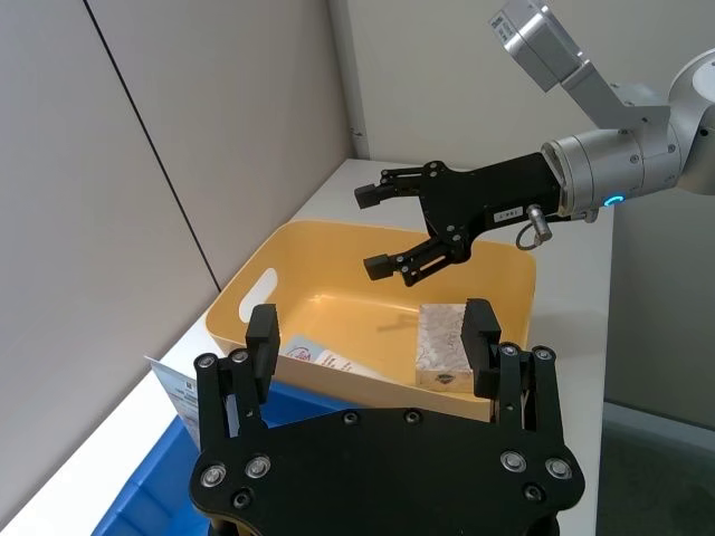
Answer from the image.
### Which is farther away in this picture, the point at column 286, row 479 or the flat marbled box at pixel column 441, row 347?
the flat marbled box at pixel column 441, row 347

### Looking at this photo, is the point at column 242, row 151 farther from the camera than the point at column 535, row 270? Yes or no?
yes

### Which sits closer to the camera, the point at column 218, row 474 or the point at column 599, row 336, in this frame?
the point at column 218, row 474

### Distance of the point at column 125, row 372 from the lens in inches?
20.6 in

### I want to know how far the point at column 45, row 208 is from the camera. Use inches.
15.7 in

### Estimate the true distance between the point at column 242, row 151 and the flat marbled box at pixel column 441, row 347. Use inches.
16.4 in

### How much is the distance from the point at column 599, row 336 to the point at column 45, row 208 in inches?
24.6 in

